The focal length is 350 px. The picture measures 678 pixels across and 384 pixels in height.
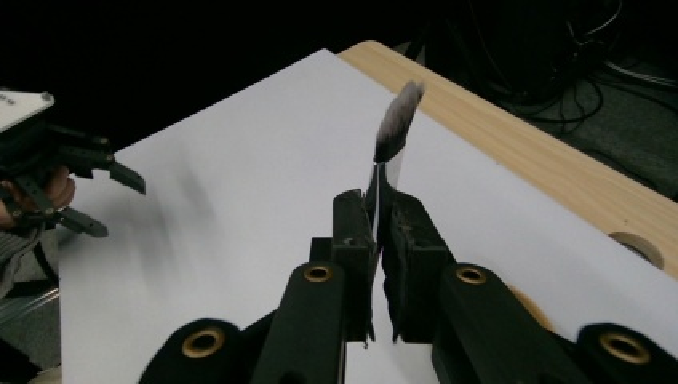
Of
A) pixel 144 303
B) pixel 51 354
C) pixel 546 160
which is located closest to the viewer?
pixel 144 303

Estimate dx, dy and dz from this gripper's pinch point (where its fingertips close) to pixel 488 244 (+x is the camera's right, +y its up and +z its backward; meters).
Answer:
(0.139, -0.045, -0.229)

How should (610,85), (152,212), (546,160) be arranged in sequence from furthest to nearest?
(610,85), (152,212), (546,160)

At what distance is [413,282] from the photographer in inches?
2.99

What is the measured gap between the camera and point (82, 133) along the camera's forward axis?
36.3 centimetres

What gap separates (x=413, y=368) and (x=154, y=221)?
1.186 feet

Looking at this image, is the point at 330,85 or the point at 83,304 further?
the point at 330,85

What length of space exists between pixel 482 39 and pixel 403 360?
4.641ft

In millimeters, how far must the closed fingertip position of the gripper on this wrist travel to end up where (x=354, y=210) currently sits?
20

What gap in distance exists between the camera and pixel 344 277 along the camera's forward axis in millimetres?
70

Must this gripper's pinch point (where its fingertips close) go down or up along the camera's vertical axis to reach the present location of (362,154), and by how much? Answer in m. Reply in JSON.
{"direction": "up", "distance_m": 0.055}

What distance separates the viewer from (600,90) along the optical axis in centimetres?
145.3

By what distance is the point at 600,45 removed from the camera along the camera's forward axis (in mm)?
1400

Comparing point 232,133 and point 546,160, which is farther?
point 232,133

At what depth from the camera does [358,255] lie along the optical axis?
0.248ft

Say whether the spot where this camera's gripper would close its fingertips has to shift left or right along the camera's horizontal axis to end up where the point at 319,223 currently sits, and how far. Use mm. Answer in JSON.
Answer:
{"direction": "left", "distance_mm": 31}

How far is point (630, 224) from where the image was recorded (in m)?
0.351

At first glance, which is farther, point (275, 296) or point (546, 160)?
point (546, 160)

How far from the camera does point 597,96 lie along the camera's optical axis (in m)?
1.431

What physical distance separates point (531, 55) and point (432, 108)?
108.9 centimetres

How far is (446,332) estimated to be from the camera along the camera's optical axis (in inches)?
2.79

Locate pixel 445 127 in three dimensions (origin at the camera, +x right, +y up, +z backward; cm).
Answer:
(15.1, 9.1, -49.1)

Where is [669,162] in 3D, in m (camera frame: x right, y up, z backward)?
(1.131, 0.101, -1.182)

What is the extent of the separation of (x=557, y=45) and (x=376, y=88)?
3.771 ft

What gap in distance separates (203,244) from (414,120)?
1.036 ft

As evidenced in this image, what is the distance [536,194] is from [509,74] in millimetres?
1260

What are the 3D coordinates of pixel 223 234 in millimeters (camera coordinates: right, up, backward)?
(-138, -51, -416)
